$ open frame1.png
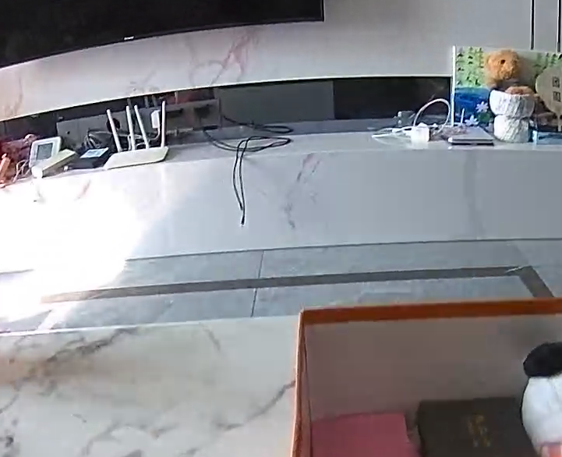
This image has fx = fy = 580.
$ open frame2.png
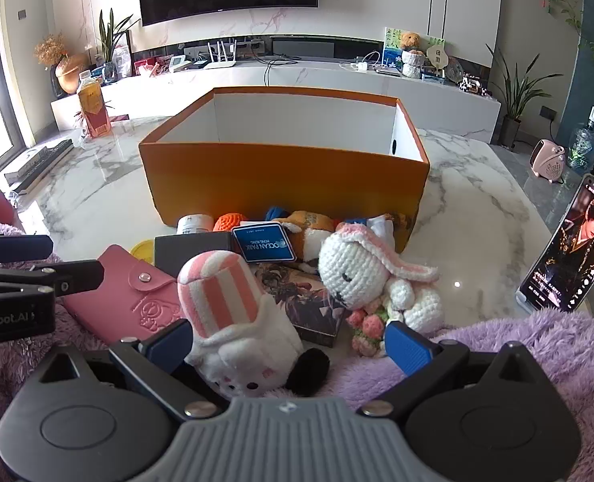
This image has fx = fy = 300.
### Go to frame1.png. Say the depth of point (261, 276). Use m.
I'd estimate 1.67 meters.

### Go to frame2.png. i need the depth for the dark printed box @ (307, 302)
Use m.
Estimated at 0.25 meters.

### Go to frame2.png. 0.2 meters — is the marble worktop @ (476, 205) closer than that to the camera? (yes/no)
No

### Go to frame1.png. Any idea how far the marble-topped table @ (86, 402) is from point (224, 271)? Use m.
Close to 1.22 meters.

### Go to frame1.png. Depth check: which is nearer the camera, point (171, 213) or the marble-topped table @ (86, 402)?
I'd say the marble-topped table @ (86, 402).

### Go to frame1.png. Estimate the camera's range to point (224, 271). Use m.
Its depth is about 1.73 meters.

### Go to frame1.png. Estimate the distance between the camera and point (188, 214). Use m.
Close to 1.80 meters.

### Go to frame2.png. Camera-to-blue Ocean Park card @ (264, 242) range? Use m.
Maybe 0.27 meters.

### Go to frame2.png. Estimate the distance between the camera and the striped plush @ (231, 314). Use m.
The striped plush @ (231, 314) sits about 0.18 meters away.

